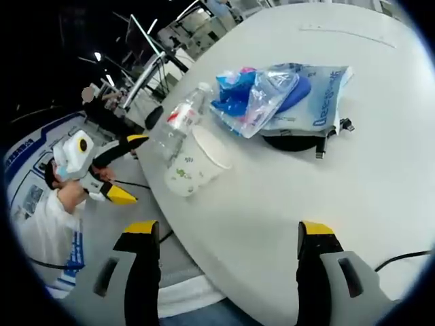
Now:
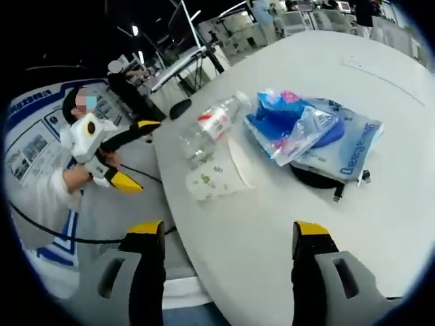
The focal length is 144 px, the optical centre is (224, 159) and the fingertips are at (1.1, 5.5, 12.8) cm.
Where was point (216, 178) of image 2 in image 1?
[189, 169]
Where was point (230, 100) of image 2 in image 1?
[194, 93]
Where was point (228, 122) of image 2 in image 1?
[196, 115]
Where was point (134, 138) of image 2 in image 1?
[124, 153]
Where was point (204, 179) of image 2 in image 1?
[180, 173]
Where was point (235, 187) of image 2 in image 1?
[211, 172]
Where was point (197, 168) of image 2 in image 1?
[171, 164]
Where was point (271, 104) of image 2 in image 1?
[231, 84]
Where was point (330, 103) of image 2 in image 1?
[291, 66]
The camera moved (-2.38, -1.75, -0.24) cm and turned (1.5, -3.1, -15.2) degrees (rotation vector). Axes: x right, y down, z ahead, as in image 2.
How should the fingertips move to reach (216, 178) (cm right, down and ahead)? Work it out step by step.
Same point in image 1: (189, 169)
Lens distortion: small
Corrected for the turn = (189, 169) rotated by (-1.5, 3.1, 15.2) degrees = (195, 164)
Disparity in x = 195 - 216 = -21 px
Pixels from centre = 195 - 224 = -29 px
Depth = (focal length × move right - pixels from centre × move ahead) / disparity = (144 × (-2.38) - (-29) × (-0.24)) / (-21) = (-342.72 - 6.96) / (-21) = -349.68 / (-21) = 16.7 cm
Right of the camera = (x - centre x) × depth / focal length = (216 - 224) × 16.7 / 144 = -0.9 cm
Down from the camera = (y - centre y) × depth / focal length = (178 - 159) × 16.7 / 144 = 2.2 cm
From the fingertips = (right, down, depth) - fingertips = (-0.9, 2.2, 16.7) - (1.1, 5.5, 12.8) = (-2.0, -3.3, 3.9) cm
Is that point where the fingertips would close? no
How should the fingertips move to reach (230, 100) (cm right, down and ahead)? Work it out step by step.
Same point in image 1: (194, 93)
Lens distortion: too large to triangulate
Estimated depth ≈ 27.2 cm
Right of the camera ≈ 1.0 cm
Down from the camera ≈ -11.8 cm
From the fingertips = (right, down, depth) - fingertips = (1.0, -11.8, 27.2) - (1.1, 5.5, 12.8) = (-0.1, -17.3, 14.4) cm
Is that point where the fingertips would close? no
